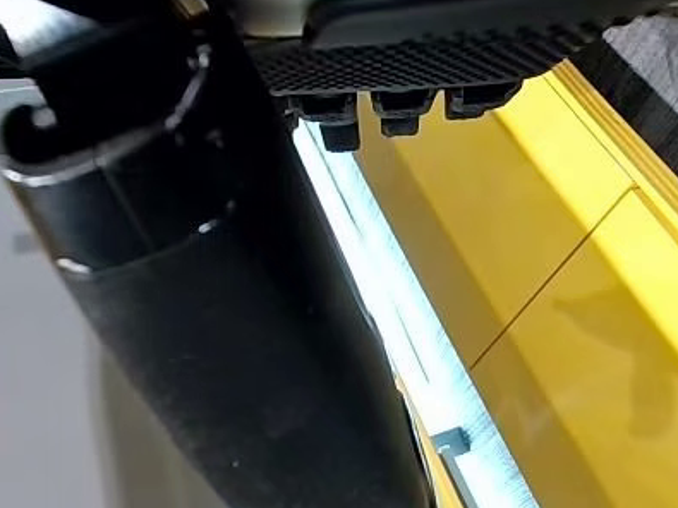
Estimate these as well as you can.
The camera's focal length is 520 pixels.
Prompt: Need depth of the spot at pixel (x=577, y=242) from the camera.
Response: It's 64.2 cm away.

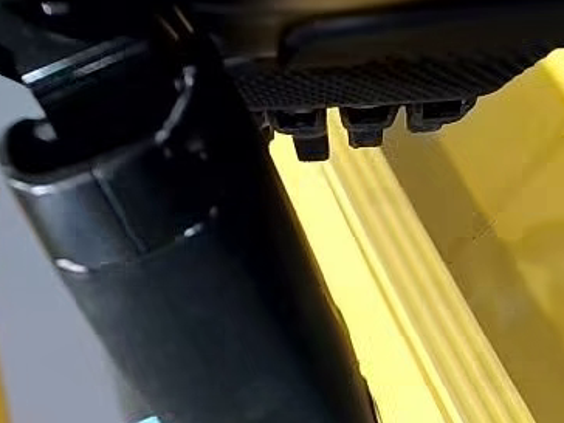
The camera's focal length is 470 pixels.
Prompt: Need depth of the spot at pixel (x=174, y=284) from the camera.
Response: It's 6.5 cm away.

